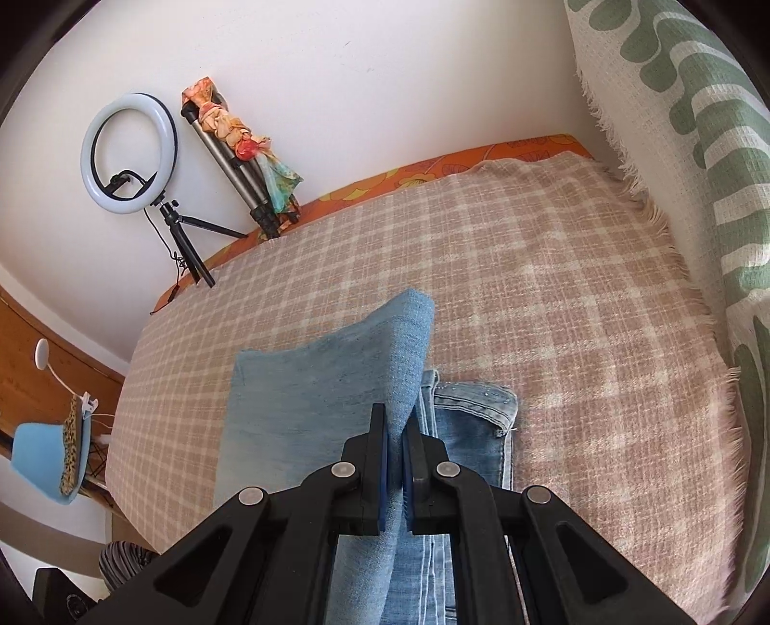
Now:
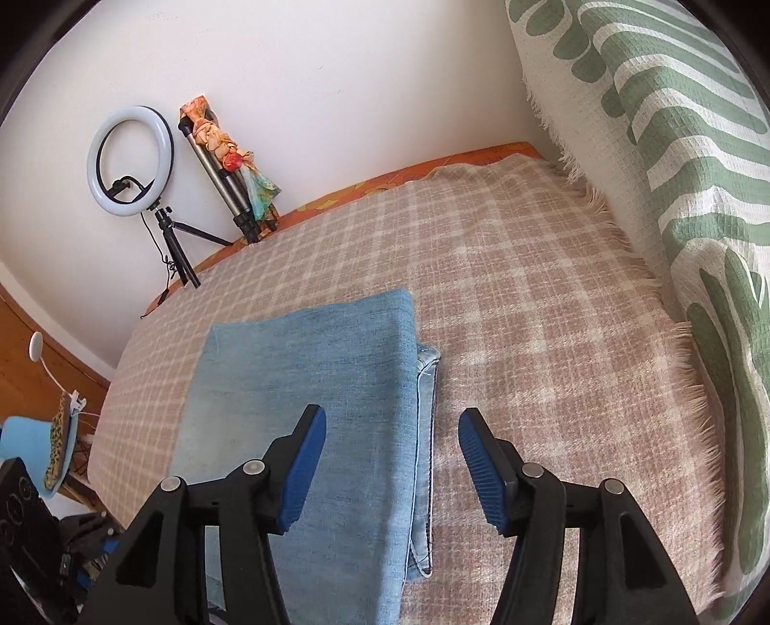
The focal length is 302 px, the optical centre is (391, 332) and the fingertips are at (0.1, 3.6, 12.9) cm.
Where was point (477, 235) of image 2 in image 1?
[543, 252]
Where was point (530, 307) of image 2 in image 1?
[603, 344]
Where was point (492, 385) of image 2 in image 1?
[569, 432]
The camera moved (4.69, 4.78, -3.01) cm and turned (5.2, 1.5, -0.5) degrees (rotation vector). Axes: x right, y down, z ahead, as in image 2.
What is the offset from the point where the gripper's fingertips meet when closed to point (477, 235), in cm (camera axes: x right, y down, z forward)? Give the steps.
Match in image 1: (543, 252)
Lens distortion: too large to triangulate
Depth ≈ 29.2 cm
Right of the camera ≈ 8.9 cm
Down from the camera ≈ -10.0 cm
Offset = (right, down, depth) - fingertips = (8.9, -10.0, 29.2) - (0.1, 3.6, 12.9) = (8.8, -13.6, 16.3) cm
Between the fingers? no
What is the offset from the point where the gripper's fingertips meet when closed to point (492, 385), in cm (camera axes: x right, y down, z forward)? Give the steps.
Match in image 1: (569, 432)
Lens distortion: too large to triangulate
Depth ≈ 19.7 cm
Right of the camera ≈ 6.9 cm
Down from the camera ≈ 3.7 cm
Offset = (right, down, depth) - fingertips = (6.9, 3.7, 19.7) - (0.1, 3.6, 12.9) = (6.8, 0.1, 6.8) cm
Between the fingers? no
